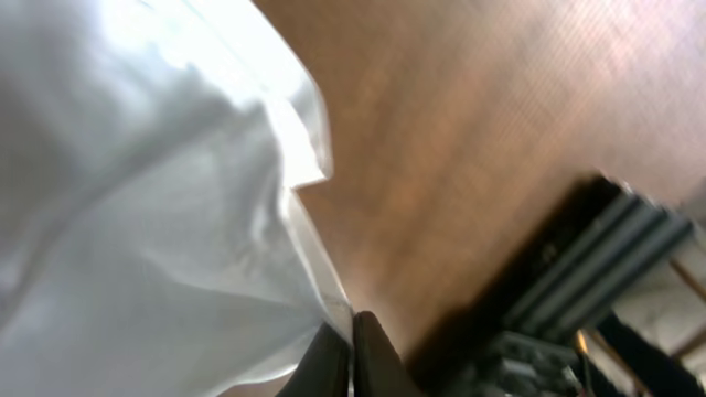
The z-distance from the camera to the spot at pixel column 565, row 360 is 221 millimetres.
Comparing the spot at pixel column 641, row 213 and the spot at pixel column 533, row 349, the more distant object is the spot at pixel column 533, row 349.
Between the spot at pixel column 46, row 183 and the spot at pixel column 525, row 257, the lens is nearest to the spot at pixel column 46, row 183.
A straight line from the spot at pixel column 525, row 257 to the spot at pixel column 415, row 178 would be 94 millimetres long.
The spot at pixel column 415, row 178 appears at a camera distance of 187 millimetres.
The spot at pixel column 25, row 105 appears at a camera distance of 152 millimetres.
